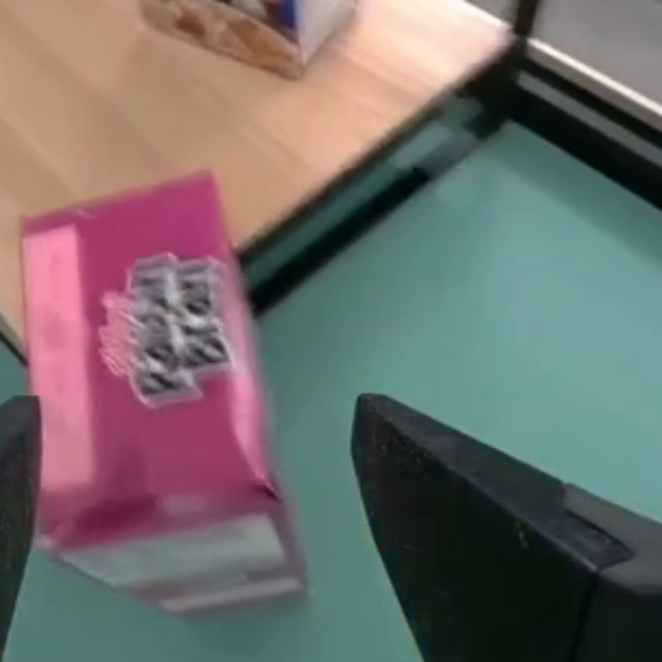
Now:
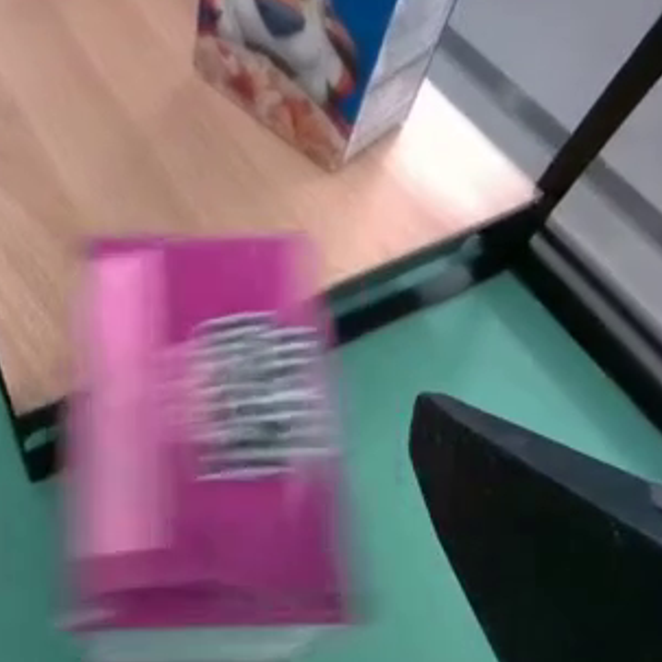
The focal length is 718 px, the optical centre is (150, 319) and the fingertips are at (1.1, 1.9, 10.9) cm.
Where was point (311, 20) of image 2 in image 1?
out of view
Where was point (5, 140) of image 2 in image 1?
out of view
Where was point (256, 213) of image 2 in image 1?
[231, 139]
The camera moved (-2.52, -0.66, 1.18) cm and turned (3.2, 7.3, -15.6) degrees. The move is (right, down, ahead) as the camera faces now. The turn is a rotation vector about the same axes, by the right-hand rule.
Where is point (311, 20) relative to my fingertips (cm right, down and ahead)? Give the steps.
Match in image 1: out of view, so can't triangulate
Estimated depth ~ 21.4 cm
Right of the camera = (x - centre x) * depth / focal length = (311 - 150) * 21.4 / 718 = 4.8 cm
Down from the camera = (y - centre y) * depth / focal length = (20 - 319) * 21.4 / 718 = -8.9 cm
From the fingertips = (right, down, depth) - fingertips = (4.8, -8.9, 21.4) - (1.1, 1.9, 10.9) = (3.7, -10.8, 10.5) cm
Between the fingers? no
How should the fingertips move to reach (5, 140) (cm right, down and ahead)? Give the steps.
Match in image 1: out of view, so can't triangulate
Estimated depth ~ 25.4 cm
Right of the camera = (x - centre x) * depth / focal length = (5 - 150) * 25.4 / 718 = -5.1 cm
Down from the camera = (y - centre y) * depth / focal length = (140 - 319) * 25.4 / 718 = -6.3 cm
From the fingertips = (right, down, depth) - fingertips = (-5.1, -6.3, 25.4) - (1.1, 1.9, 10.9) = (-6.2, -8.2, 14.5) cm
Between the fingers? no
